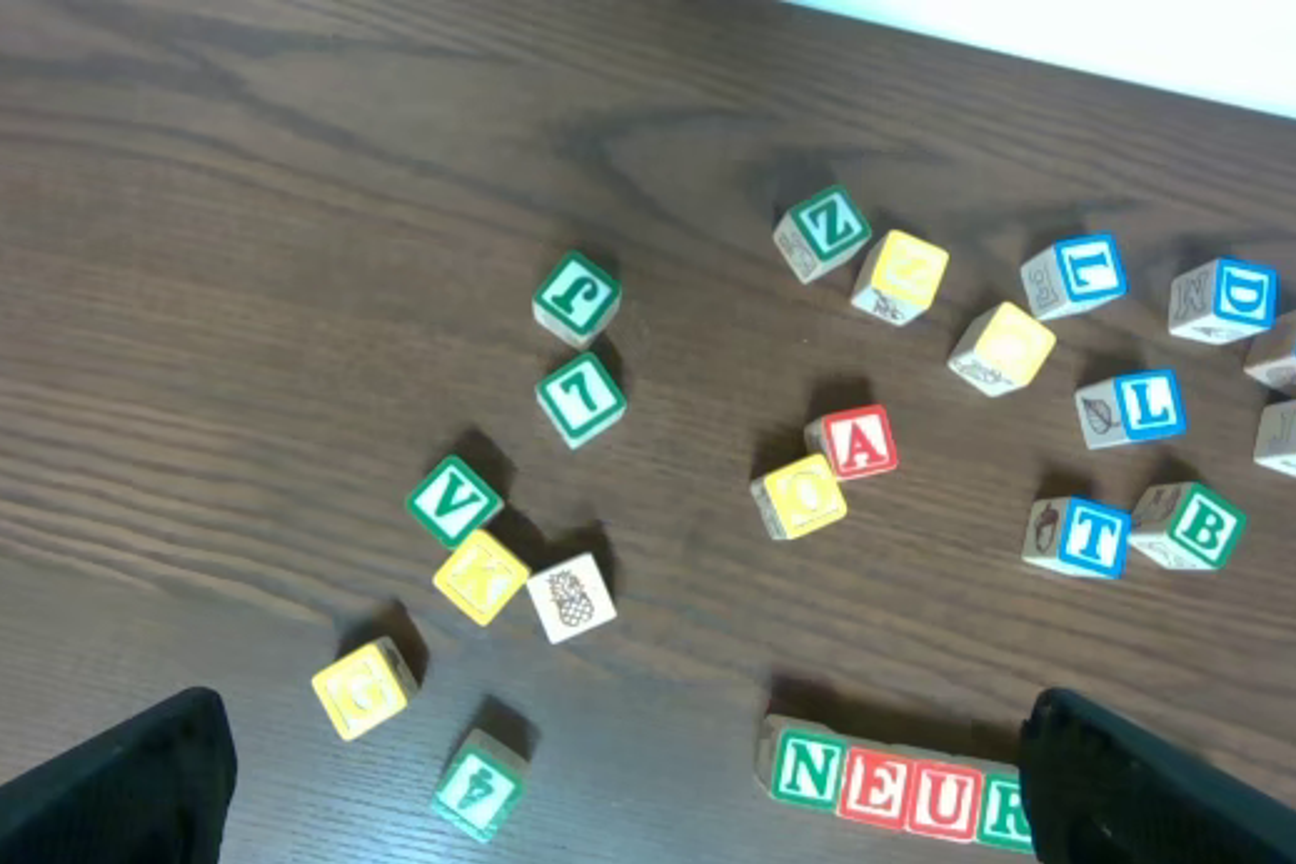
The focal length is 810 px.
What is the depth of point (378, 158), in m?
0.396
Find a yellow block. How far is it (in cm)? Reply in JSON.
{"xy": [480, 575], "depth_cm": 34.4}
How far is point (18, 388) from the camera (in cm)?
37.2
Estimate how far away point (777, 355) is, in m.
0.395
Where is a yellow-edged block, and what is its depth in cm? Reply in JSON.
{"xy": [365, 685], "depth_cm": 33.6}
